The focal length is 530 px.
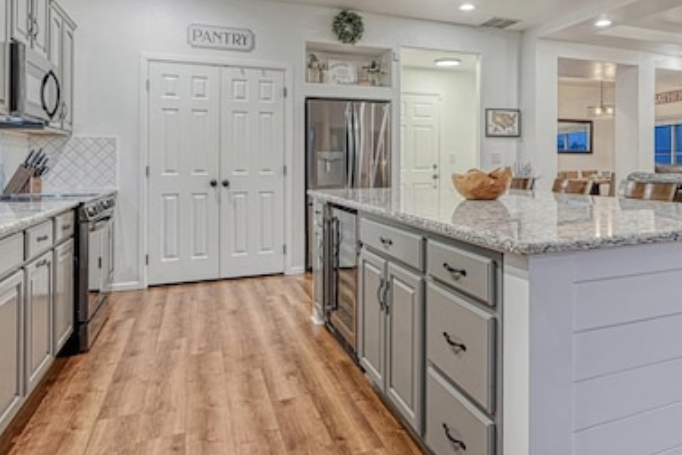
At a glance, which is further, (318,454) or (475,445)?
(318,454)

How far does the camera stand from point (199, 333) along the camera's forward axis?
3.68m

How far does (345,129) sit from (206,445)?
390 cm

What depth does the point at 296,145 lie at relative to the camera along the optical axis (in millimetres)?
5438

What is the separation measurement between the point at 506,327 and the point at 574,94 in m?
10.1

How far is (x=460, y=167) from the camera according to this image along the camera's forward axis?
23.3 feet

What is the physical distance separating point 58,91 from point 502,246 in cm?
369

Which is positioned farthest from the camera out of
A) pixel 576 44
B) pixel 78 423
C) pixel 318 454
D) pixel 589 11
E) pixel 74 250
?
pixel 576 44

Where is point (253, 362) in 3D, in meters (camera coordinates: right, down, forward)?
(-0.46, 0.74, 3.08)

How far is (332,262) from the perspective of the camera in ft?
10.7

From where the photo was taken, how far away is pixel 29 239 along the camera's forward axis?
240 cm

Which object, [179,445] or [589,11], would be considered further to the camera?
[589,11]

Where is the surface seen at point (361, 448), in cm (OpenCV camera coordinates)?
(9, 84, 209)

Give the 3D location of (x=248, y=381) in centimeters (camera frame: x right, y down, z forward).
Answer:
(-45, 77, 280)

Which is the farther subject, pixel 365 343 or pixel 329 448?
pixel 365 343

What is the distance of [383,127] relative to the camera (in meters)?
5.74

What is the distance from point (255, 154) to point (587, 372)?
4.37 m

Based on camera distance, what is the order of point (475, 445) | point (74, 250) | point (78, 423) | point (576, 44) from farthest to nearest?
point (576, 44) > point (74, 250) > point (78, 423) > point (475, 445)

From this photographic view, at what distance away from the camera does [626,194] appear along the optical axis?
3.19 meters

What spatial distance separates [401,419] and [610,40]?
5689mm

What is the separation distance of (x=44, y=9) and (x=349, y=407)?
3.15 m

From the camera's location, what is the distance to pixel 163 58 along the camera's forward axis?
5.01 m

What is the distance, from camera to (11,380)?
2216 millimetres
